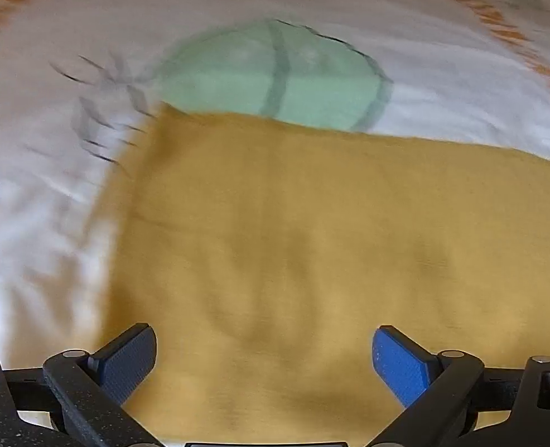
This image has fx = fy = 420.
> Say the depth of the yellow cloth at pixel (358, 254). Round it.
I'd estimate 23 centimetres.
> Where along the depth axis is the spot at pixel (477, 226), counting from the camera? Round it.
I'd estimate 25 centimetres.
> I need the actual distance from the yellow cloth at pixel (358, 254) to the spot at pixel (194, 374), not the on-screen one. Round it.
approx 11 centimetres
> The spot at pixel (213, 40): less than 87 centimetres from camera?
Yep.
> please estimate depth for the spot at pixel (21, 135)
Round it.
It's 28 centimetres away.
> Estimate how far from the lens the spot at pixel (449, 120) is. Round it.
That's 34 centimetres.
